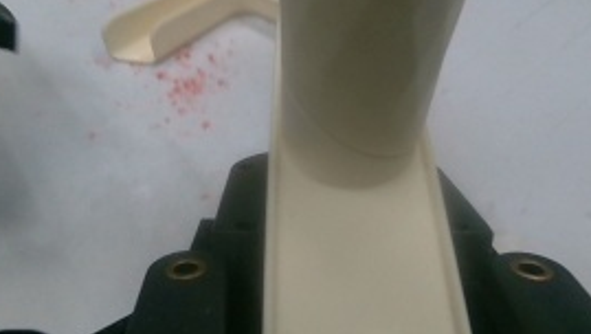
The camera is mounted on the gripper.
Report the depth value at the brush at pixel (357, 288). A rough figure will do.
7cm.
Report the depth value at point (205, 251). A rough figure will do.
8cm.
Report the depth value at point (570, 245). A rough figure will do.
19cm.
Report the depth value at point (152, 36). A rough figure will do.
26cm.
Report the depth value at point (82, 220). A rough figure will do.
21cm.
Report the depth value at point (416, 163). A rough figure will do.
9cm.
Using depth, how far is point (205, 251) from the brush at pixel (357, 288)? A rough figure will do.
3cm.
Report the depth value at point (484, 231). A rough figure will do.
8cm.
